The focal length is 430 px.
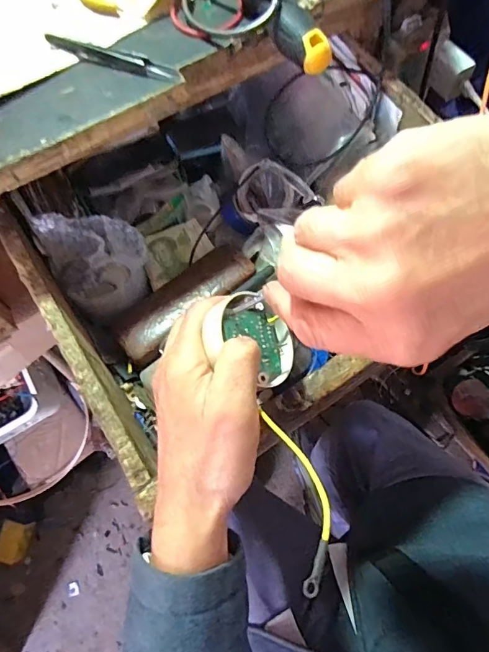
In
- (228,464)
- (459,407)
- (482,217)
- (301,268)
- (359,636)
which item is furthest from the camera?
(459,407)

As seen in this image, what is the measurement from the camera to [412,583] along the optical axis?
1.270 ft

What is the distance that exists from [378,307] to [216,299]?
14.1 centimetres

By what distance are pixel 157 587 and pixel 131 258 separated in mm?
277

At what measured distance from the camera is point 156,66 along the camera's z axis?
0.317 metres

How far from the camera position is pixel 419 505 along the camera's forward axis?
18.71 inches

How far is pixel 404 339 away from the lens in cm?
16.4

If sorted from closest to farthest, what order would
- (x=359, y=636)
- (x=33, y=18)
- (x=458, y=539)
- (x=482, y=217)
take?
(x=482, y=217) < (x=33, y=18) < (x=359, y=636) < (x=458, y=539)

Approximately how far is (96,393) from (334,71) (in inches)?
15.37

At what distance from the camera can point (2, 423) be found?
0.751 meters

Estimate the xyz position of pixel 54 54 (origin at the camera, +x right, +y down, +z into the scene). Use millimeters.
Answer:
(-142, -202, 323)

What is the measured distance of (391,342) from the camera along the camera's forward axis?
0.168 metres

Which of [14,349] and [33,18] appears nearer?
[33,18]

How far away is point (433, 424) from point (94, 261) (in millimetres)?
843

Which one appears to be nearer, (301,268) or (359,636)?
(301,268)

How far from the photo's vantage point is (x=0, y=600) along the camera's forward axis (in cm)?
88.6

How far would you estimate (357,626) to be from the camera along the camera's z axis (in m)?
0.387

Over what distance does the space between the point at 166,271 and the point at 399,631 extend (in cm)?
38.3

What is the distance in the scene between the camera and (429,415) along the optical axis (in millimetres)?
961

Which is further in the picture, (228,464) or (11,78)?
(11,78)

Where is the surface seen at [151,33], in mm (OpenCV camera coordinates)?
(-71, -225, 333)

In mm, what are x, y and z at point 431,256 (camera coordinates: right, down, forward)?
(65, -24, 151)

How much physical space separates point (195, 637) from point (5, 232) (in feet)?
1.082
